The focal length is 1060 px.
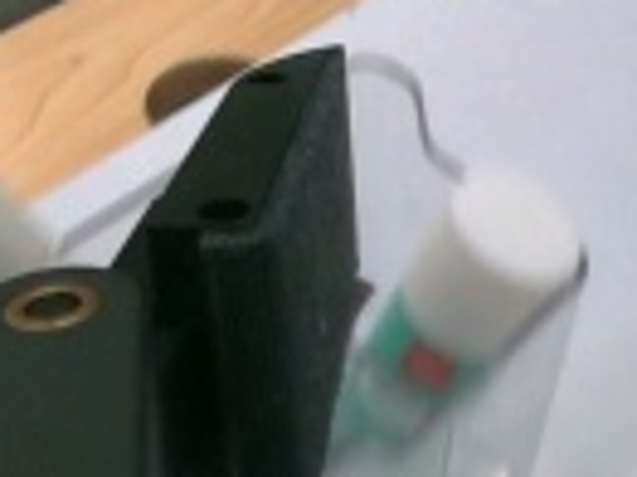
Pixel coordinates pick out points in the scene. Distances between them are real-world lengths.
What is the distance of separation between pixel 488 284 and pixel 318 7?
26.8 centimetres

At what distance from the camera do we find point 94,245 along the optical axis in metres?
0.314

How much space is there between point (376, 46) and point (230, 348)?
0.988ft

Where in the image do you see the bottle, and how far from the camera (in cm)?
(459, 309), 18.3 cm

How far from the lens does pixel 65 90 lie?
39.5 cm

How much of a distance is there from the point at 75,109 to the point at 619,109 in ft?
0.622

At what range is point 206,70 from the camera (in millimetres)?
400

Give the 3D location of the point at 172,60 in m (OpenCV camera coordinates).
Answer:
(-0.052, -0.066, 0.405)

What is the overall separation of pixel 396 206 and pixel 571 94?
0.161 meters

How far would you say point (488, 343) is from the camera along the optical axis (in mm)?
185

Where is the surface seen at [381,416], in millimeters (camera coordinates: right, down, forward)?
(12, 32, 191)

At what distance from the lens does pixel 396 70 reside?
0.204 meters

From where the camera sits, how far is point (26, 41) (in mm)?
414

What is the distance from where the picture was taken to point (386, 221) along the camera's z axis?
222 millimetres

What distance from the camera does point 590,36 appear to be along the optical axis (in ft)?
1.245
